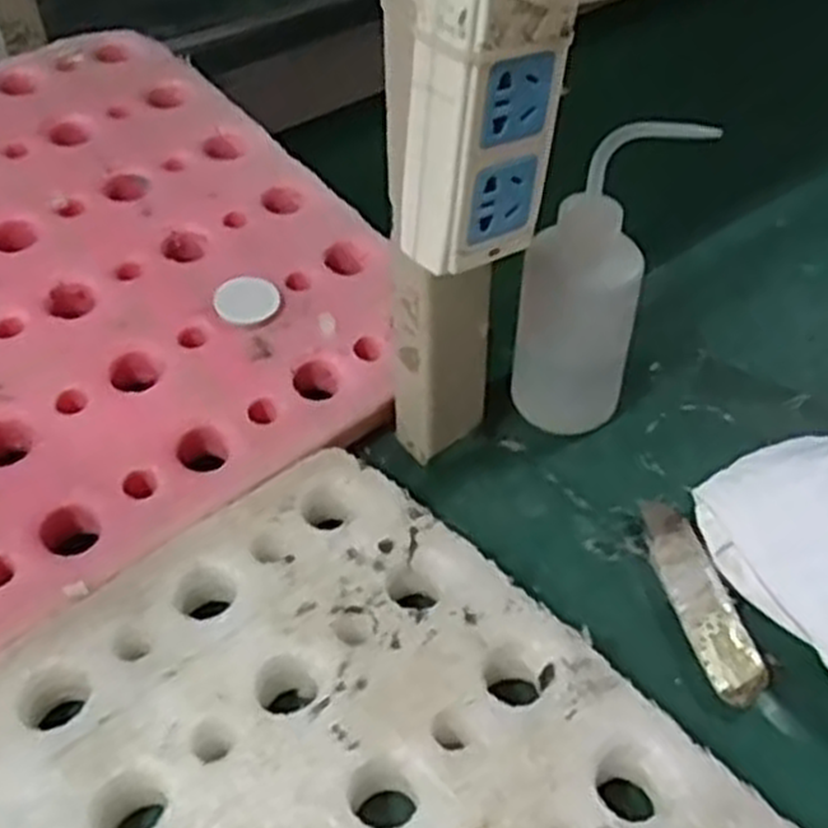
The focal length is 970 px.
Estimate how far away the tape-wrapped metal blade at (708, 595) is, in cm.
46.4
